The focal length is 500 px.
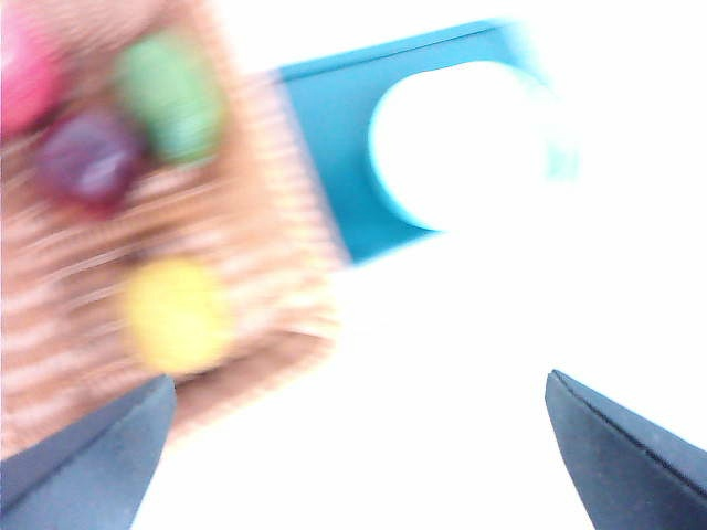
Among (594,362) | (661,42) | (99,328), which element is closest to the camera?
(99,328)

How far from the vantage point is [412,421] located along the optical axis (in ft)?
1.196

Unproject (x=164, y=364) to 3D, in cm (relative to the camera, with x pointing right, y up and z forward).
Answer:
(-10.9, -5.5, 27.8)

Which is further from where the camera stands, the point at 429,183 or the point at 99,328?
the point at 429,183

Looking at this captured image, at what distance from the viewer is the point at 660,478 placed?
81 mm

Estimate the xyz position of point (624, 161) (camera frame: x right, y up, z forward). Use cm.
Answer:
(24.2, 9.6, 46.4)

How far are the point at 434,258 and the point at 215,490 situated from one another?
222mm

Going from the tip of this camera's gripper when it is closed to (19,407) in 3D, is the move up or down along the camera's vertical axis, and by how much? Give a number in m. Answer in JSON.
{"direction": "down", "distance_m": 0.042}

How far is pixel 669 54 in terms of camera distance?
503 millimetres

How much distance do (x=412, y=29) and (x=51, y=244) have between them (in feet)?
1.035

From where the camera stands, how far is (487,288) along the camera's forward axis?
40.1cm

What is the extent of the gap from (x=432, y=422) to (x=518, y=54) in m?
0.324

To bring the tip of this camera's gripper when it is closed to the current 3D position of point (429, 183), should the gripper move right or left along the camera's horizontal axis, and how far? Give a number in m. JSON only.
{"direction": "right", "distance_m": 0.049}

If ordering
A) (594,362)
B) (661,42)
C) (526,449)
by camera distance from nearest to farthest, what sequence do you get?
(526,449)
(594,362)
(661,42)

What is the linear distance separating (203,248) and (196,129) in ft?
0.255

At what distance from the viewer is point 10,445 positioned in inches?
9.54

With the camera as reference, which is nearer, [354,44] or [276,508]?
[276,508]

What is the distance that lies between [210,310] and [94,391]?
0.304 ft

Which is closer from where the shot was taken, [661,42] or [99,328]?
[99,328]

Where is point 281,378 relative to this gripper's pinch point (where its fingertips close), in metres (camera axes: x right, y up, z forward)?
(-0.048, -0.036, 0.168)

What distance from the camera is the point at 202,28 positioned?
30.8 centimetres

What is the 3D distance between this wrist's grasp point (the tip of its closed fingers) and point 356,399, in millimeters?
241

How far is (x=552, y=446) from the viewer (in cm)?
39.4

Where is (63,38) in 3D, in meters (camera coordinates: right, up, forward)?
(-0.187, 0.143, 0.314)

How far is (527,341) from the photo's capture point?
403 millimetres

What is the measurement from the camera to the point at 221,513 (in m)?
0.318

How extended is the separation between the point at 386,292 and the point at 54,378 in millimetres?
217
